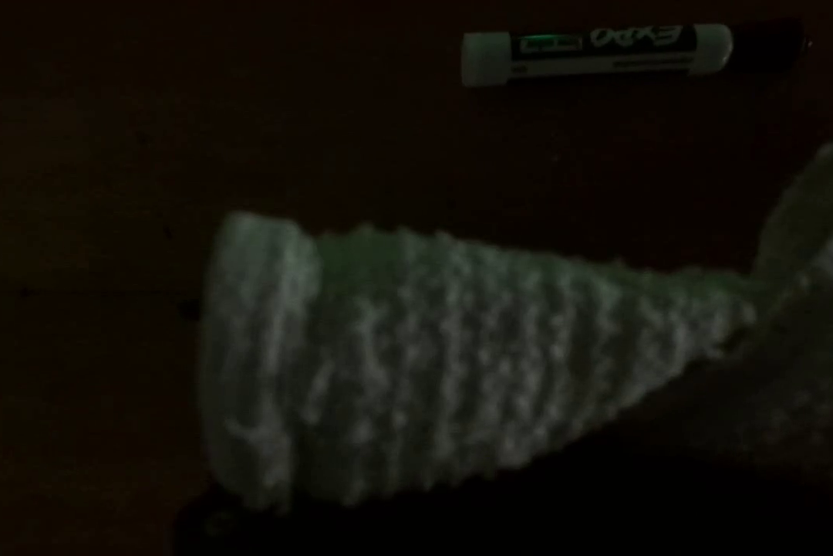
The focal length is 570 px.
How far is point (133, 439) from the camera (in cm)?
24.3
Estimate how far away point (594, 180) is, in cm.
21.9
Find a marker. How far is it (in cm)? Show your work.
Position in the image: (601, 52)
Edge pixels: (461, 61), (809, 44)
Span in pixels = sqrt((809 - 461)^2 + (61 - 44)^2) = 348 px
Actual span ≈ 12.2 cm
Distance from the camera = focal length * actual span / span in pixels = 570 * 12.2 / 348 = 20.0 cm
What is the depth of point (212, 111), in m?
0.22
